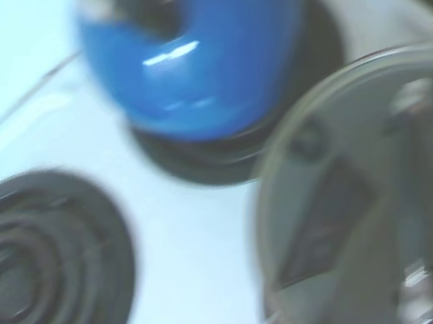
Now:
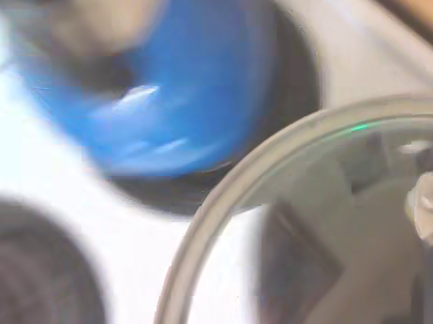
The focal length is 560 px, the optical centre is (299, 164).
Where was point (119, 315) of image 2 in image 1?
[156, 268]
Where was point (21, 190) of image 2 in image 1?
[76, 162]
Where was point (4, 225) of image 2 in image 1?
[60, 191]
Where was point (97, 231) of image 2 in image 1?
[139, 195]
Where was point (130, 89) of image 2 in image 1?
[160, 41]
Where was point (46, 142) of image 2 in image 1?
[98, 121]
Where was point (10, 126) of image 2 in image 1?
[69, 109]
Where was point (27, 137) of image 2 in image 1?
[83, 117]
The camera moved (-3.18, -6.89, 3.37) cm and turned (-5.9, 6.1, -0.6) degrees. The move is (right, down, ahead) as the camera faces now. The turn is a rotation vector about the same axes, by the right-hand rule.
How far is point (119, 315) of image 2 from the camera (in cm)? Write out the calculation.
In image 1: (156, 268)
Lens distortion: small
With the camera's turn undone = (156, 268) rotated by (5.9, -6.1, 0.6) degrees = (92, 210)
Shift in y = 210 - 315 = -105 px
Pixels from centre = 210 - 164 = 46 px
Depth = (focal length * move down - pixels from centre * move ahead) / shift = (560 * (-6.89) - 46 * 3.37) / (-105) = (-3858.4 - 155.02) / (-105) = -4013.42 / (-105) = 38.2 cm
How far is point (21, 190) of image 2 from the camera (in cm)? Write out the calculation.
In image 1: (76, 162)
Lens distortion: small
With the camera's turn undone = (76, 162) rotated by (5.9, -6.1, 0.6) degrees = (2, 100)
Shift in y = 100 - 190 = -90 px
Pixels from centre = 100 - 164 = -64 px
Depth = (focal length * move down - pixels from centre * move ahead) / shift = (560 * (-6.89) - (-64) * 3.37) / (-90) = (-3858.4 - (-215.68)) / (-90) = -3642.72 / (-90) = 40.5 cm
